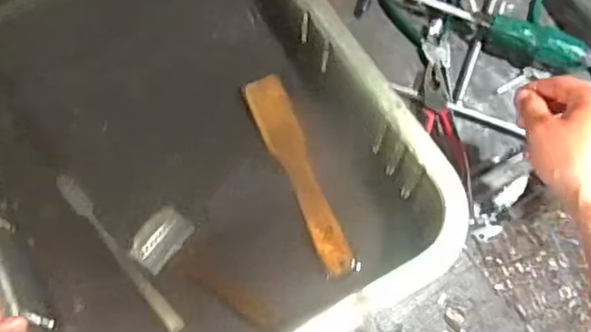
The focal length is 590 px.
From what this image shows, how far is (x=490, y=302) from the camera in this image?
1440 millimetres

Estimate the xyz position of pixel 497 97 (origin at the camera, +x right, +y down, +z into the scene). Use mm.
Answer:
(223, -76, 655)

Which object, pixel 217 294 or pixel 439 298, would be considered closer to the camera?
pixel 217 294

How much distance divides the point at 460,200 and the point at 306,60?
22.7 cm

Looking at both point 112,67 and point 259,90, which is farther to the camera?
point 112,67

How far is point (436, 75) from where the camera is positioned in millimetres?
646

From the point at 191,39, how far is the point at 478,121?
345mm

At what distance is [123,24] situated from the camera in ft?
2.242

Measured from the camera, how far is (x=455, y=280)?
1452 millimetres

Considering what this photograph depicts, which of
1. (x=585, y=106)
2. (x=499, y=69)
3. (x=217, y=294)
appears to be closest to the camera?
(x=585, y=106)

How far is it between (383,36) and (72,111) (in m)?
0.365

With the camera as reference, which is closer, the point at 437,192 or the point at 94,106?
the point at 437,192

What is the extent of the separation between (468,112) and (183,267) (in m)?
0.344

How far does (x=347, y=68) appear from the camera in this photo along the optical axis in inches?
22.12

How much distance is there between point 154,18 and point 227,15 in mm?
85

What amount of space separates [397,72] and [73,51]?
36.5 cm

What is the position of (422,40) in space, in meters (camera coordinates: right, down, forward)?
(0.144, -0.142, 0.675)

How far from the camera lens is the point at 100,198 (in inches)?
27.18

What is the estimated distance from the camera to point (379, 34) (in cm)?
68.3

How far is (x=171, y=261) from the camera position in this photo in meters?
0.538

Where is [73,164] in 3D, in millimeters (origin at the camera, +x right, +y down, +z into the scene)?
(-253, -2, 678)

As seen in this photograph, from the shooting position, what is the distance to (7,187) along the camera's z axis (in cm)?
58.3

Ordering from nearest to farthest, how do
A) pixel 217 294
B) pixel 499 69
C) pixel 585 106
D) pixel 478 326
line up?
pixel 585 106 < pixel 217 294 < pixel 499 69 < pixel 478 326
